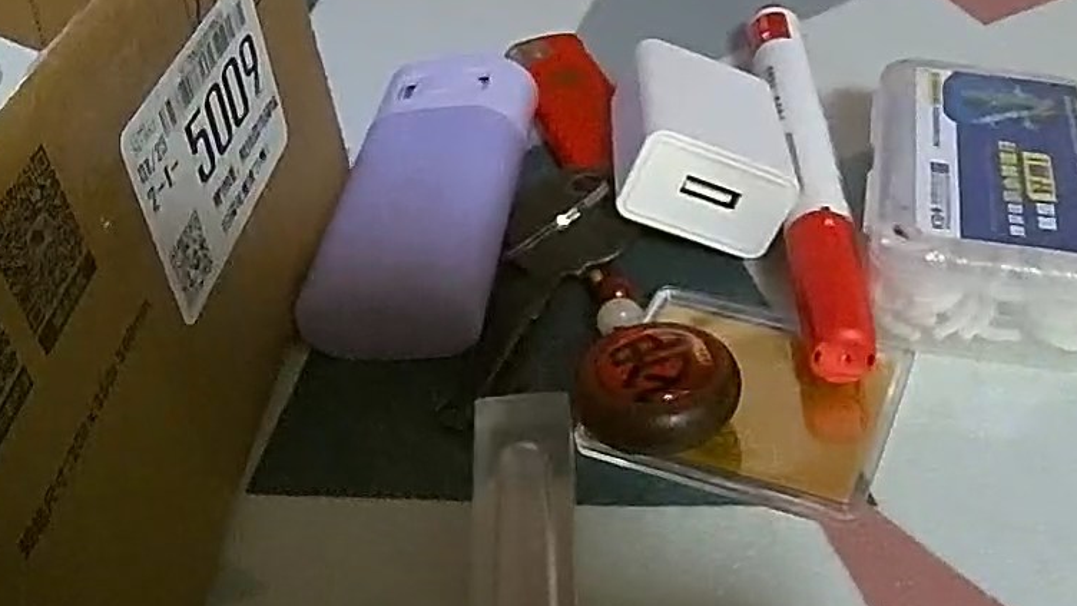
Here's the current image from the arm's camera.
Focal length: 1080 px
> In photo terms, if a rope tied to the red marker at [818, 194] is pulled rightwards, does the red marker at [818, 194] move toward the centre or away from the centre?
Away from the centre
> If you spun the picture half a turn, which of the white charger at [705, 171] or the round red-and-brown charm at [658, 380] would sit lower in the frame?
The white charger
